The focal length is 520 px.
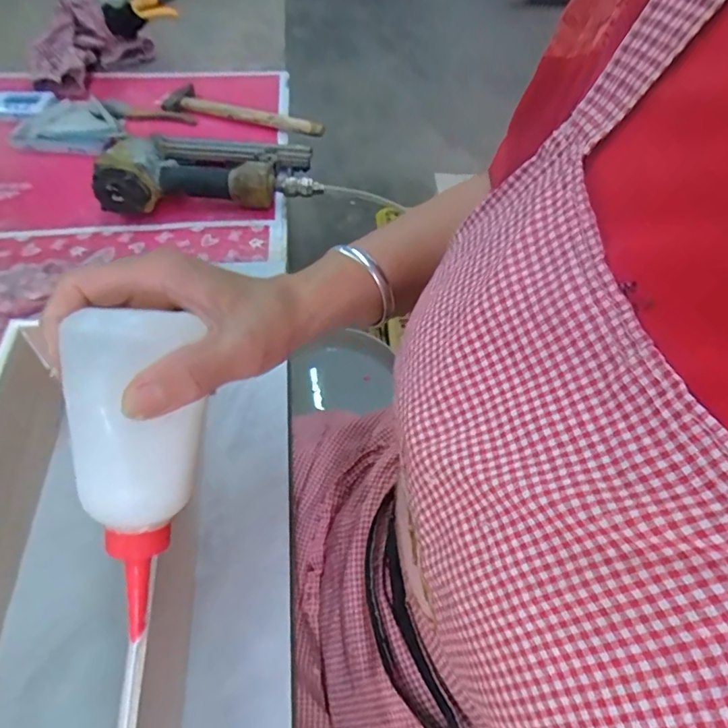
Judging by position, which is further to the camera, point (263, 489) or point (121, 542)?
point (263, 489)

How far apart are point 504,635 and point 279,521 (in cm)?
24.7

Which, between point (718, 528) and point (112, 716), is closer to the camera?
point (718, 528)

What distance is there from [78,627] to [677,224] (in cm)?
38.8

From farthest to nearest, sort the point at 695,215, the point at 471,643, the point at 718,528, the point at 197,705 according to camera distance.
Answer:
the point at 197,705 → the point at 471,643 → the point at 695,215 → the point at 718,528

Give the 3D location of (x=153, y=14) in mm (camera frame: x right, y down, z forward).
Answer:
(-394, -653, 969)

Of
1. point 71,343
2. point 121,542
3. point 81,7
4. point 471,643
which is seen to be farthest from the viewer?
point 81,7

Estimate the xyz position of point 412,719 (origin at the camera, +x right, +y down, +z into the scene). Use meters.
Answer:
(0.030, 0.221, 0.322)

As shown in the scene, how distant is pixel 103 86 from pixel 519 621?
1.020m

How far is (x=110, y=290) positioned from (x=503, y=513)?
200mm

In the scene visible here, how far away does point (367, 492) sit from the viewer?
17.18 inches

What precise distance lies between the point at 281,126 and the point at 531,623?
0.743m

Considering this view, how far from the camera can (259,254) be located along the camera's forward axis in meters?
0.582

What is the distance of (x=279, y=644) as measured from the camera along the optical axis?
33.6 cm

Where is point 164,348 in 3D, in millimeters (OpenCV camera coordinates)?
(-89, -7, 232)

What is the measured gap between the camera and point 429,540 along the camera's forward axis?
0.211 meters

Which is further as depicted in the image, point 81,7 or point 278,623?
point 81,7

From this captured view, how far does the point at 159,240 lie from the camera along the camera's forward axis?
60.0 centimetres

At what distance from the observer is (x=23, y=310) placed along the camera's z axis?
0.479 m

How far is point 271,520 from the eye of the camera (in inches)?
15.33

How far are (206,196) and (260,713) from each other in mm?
532

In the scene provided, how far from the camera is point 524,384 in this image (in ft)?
0.636

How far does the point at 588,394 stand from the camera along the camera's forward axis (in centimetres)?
17.5
